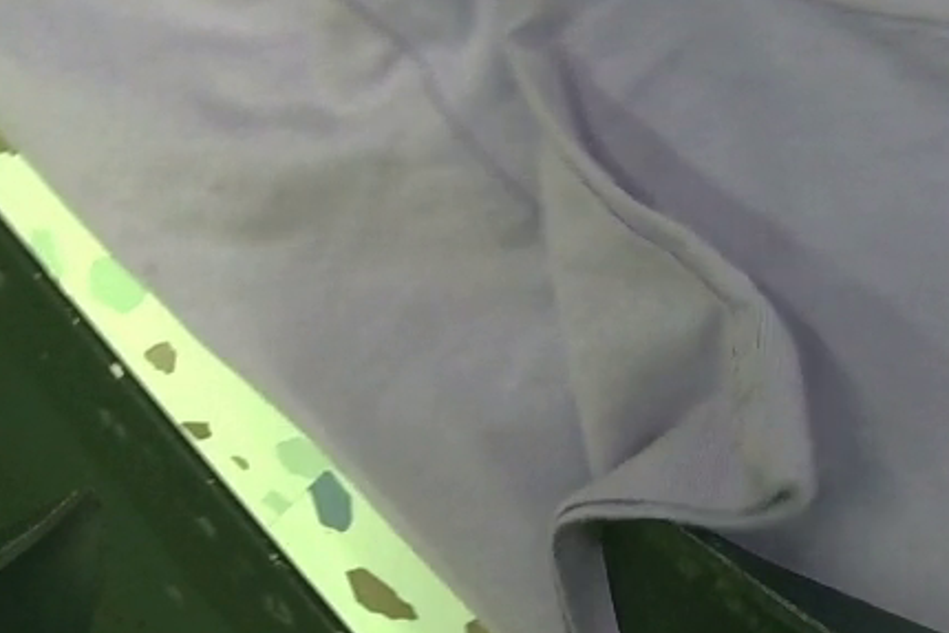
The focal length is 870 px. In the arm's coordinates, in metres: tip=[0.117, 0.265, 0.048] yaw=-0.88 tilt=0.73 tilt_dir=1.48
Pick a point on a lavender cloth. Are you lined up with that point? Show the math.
Lavender cloth: pixel (599, 188)
Where the gripper would land, going straight down: (441, 443)
Gap right in the picture ≈ 0.028 m
Gap up in the picture ≈ 0.053 m
Picture right, in the arm's axes = (cos(yaw), sin(yaw)) = (cos(-0.88), sin(-0.88)) = (0.637, -0.771)
Picture up, in the arm's axes = (-sin(yaw), cos(yaw)) = (0.771, 0.637)
Move = gap right × picture right + gap up × picture up = 0.028 × (0.637, -0.771) + 0.053 × (0.771, 0.637) = (0.059, 0.012) m
Goal = tip + move = (0.117, 0.265) + (0.059, 0.012) = (0.176, 0.277) m
Length of the move = √(0.059² + 0.012²) = 0.060 m
Lined up (within 0.02 m)? 0.060 ≥ 0.02, so no
